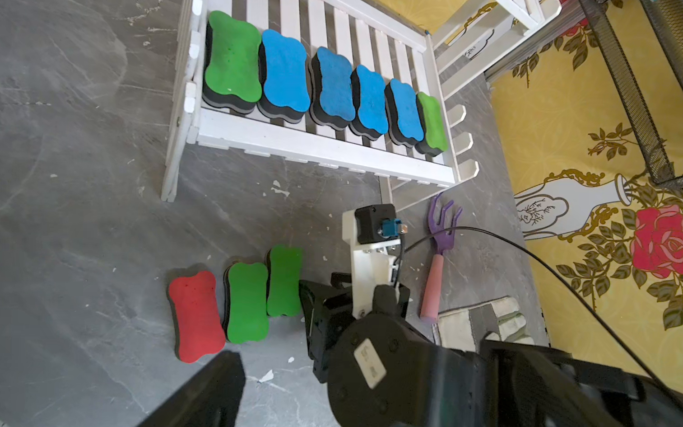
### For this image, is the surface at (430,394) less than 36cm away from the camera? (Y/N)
Y

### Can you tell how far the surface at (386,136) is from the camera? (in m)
around 0.327m

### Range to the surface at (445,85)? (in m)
around 0.381m

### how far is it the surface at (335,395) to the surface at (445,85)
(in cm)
around 35.6cm

